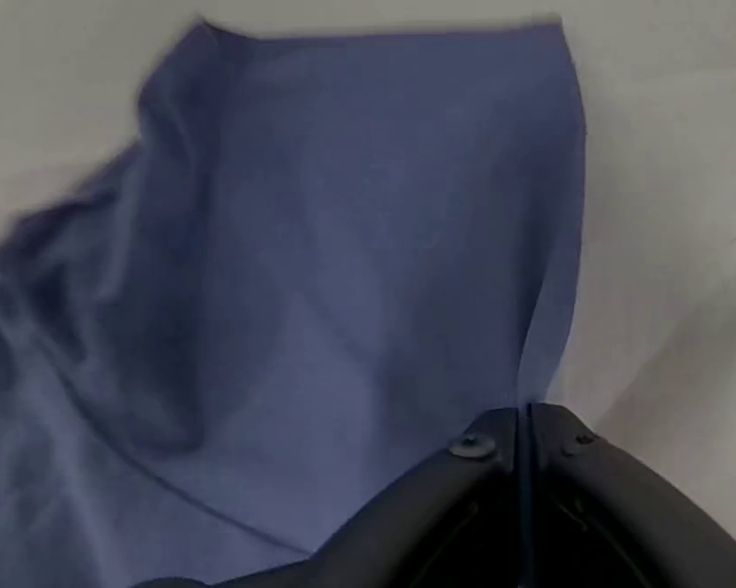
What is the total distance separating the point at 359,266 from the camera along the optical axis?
154 millimetres

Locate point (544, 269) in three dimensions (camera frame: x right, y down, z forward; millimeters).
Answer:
(50, -6, 138)

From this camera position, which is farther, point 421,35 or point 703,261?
point 421,35

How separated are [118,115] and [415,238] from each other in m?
0.151

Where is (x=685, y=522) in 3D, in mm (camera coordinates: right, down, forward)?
(42, 36, 59)

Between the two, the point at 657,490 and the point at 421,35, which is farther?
the point at 421,35

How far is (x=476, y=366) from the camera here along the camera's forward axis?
136 mm

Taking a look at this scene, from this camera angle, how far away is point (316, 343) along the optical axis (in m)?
0.153

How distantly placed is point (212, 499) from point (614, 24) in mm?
226

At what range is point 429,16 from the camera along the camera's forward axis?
0.602 ft

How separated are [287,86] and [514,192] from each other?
97mm

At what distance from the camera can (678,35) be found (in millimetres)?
153

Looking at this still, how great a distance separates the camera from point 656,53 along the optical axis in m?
0.153

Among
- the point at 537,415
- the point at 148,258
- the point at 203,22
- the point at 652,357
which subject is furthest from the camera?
the point at 203,22

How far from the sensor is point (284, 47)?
0.628 feet

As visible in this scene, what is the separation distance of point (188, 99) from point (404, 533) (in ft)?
0.588

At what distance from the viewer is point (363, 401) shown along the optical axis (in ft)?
0.472

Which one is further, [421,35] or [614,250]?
[421,35]

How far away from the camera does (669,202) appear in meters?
0.137

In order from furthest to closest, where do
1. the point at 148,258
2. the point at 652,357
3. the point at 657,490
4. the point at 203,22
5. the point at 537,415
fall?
the point at 203,22, the point at 148,258, the point at 652,357, the point at 537,415, the point at 657,490

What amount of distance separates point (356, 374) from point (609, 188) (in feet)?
0.318

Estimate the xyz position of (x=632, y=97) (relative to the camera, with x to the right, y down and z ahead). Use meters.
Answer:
(0.092, -0.069, 0.151)

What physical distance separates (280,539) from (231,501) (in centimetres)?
1.9
